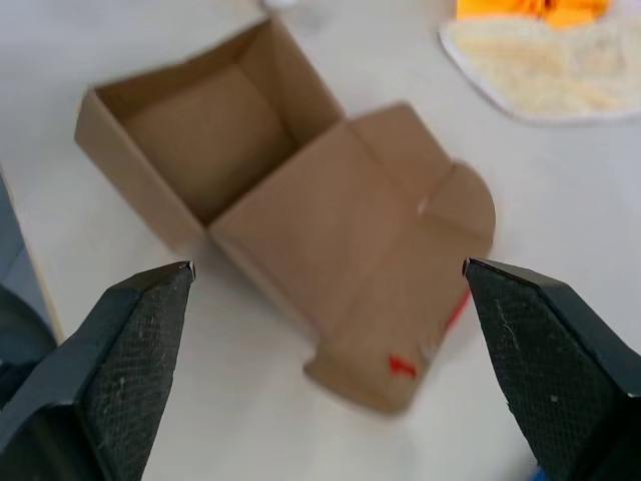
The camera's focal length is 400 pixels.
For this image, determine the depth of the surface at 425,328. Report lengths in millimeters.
227 millimeters.
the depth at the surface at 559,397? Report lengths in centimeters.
6.6 centimeters.
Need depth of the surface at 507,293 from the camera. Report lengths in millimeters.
83 millimeters.
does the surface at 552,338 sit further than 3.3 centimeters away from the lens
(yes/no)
Yes.
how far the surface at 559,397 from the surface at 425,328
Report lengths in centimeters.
16.4 centimeters.
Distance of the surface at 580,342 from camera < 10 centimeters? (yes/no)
Yes.
